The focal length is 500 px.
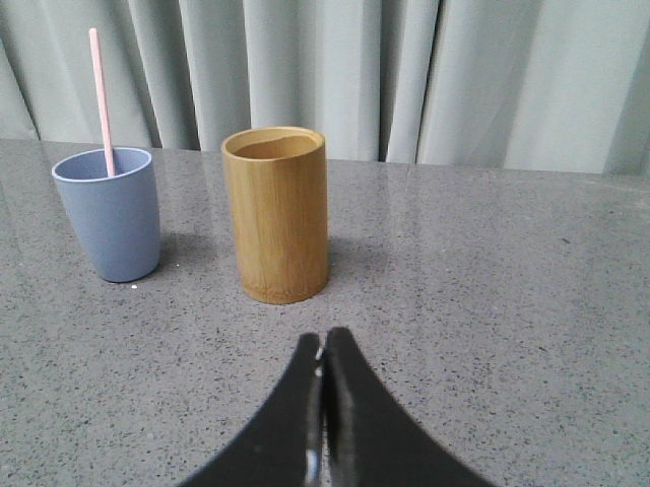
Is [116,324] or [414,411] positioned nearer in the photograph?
[414,411]

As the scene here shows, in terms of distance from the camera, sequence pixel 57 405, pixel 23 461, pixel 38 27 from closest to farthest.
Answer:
1. pixel 23 461
2. pixel 57 405
3. pixel 38 27

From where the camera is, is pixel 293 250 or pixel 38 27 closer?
pixel 293 250

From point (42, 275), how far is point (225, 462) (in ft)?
1.53

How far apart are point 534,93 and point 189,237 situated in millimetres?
465

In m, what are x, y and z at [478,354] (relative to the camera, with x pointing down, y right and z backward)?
(0.088, 0.112, -0.359)

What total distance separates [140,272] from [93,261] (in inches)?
1.57

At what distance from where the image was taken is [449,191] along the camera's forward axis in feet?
1.99

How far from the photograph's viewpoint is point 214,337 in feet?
1.25

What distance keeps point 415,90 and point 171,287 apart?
1.315 ft

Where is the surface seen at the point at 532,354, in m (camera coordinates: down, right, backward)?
(0.087, 0.150, -0.357)

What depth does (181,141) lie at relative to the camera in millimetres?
781

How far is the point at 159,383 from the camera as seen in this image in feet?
1.12

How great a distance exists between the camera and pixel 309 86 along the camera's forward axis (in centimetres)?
70.5

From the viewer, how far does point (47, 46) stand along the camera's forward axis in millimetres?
746

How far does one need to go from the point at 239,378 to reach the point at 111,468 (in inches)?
3.60

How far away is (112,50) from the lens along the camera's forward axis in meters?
0.72

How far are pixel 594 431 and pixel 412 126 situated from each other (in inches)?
17.93

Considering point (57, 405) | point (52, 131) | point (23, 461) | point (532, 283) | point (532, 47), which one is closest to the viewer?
point (23, 461)

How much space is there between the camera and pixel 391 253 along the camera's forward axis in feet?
1.59

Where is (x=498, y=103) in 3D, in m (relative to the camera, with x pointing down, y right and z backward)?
(-0.168, 0.231, -0.660)

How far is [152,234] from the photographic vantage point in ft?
1.46

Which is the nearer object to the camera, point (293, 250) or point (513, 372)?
point (513, 372)
